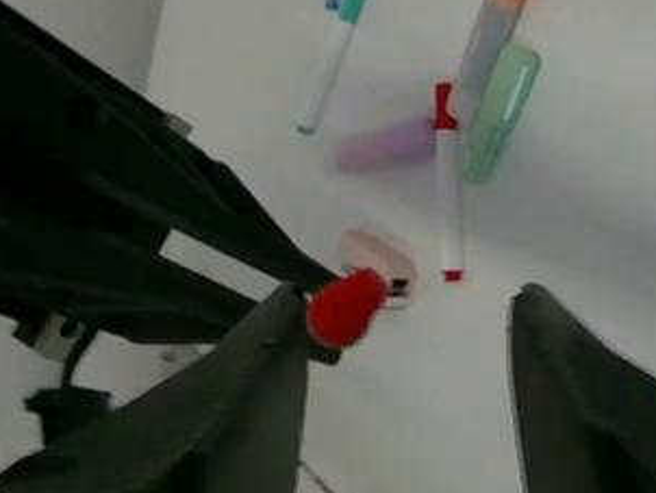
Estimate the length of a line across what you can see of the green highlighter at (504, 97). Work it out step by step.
True size ~ 8.9 cm
Edges: (471, 184), (525, 46)
Apparent size = sqrt((525 - 471)**2 + (184 - 46)**2) = 148 px
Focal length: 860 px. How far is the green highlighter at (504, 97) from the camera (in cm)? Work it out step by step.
Distance from the camera = focal length * true size / apparent size = 860 * 8.9 / 148 = 51.7 cm
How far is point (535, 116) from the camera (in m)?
0.483
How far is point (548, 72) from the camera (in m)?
0.478
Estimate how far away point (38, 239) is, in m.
0.195
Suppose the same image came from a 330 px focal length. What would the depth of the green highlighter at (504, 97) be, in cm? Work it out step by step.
Distance from the camera = focal length * true size / apparent size = 330 * 8.9 / 148 = 19.8 cm
